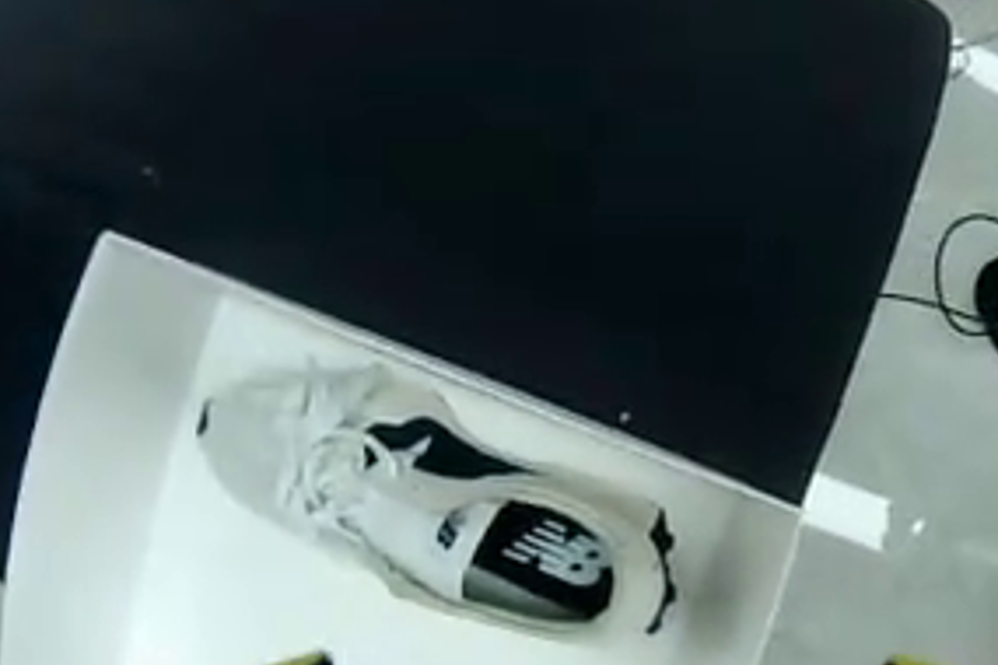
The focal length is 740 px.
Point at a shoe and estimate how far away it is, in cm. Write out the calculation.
Location: (355, 456)
Edge pixels: (393, 591), (472, 438)
Size in pixels = √((472 − 393)² + (591 − 438)²) = 172 px
True size ≈ 9.1 cm
Distance = focal length × true size / size in pixels = 740 × 9.1 / 172 = 39.2 cm
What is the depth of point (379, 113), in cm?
45.6
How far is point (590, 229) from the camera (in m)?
0.449
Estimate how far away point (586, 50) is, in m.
0.453
